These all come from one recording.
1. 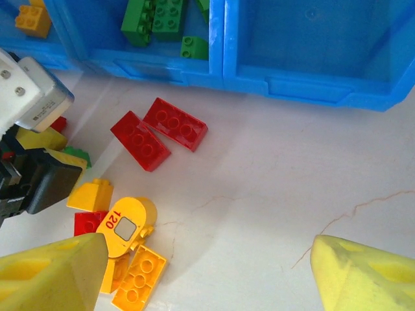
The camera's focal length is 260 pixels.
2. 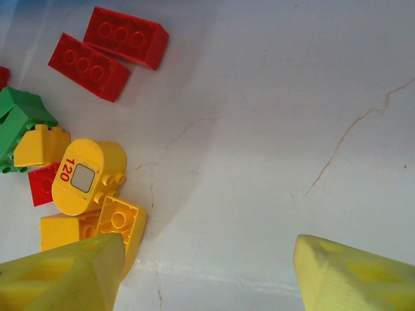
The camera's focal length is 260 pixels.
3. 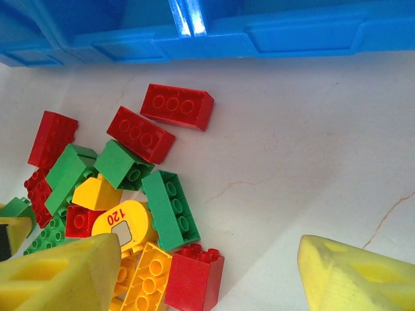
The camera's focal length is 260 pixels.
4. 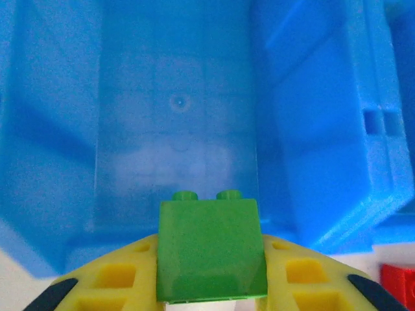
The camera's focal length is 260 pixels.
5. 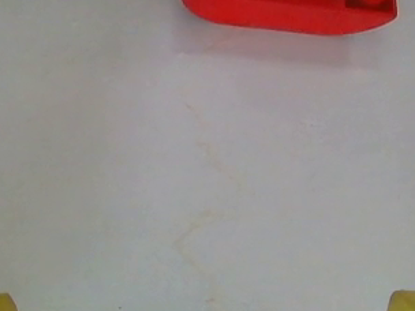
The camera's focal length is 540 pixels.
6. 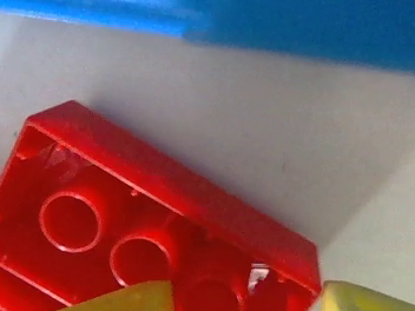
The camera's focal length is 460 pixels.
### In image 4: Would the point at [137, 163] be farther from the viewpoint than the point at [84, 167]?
yep

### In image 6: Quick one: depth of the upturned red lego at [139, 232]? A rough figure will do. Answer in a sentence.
It's about 9 centimeters away.

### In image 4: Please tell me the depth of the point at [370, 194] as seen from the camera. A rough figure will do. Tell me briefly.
About 11 centimeters.

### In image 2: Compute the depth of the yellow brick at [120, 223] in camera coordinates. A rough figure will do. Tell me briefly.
About 20 centimeters.

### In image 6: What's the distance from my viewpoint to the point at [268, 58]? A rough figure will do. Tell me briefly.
About 10 centimeters from the camera.

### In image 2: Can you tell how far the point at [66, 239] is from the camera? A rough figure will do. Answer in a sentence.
The point at [66, 239] sits about 20 centimeters away.

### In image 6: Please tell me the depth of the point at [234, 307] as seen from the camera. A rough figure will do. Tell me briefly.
Looks like 9 centimeters.

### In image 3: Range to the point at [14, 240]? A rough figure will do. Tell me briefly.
Looks like 26 centimeters.

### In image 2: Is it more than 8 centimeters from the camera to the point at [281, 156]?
yep

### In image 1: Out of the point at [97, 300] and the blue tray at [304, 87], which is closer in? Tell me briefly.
The blue tray at [304, 87], I think.

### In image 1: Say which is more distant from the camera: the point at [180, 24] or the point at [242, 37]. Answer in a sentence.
The point at [180, 24] is the farther one.

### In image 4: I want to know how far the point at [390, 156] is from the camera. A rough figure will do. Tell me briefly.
About 11 centimeters.

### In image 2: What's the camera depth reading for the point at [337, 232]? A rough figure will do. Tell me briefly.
Close to 18 centimeters.

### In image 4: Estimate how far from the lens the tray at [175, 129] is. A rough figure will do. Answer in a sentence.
The depth is 20 centimeters.

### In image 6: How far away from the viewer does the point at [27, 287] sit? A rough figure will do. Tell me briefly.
Estimated at 10 centimeters.

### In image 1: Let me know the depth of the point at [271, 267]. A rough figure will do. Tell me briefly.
25 centimeters or so.

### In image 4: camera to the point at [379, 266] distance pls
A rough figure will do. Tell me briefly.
22 centimeters, roughly.

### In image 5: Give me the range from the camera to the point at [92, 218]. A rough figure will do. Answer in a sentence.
The point at [92, 218] sits about 15 centimeters away.

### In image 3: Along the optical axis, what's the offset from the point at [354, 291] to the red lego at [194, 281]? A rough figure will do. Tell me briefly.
12 centimeters farther.

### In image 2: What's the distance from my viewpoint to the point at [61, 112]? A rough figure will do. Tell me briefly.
Roughly 24 centimeters from the viewpoint.

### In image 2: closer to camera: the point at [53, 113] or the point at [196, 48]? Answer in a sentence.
The point at [196, 48] is in front.

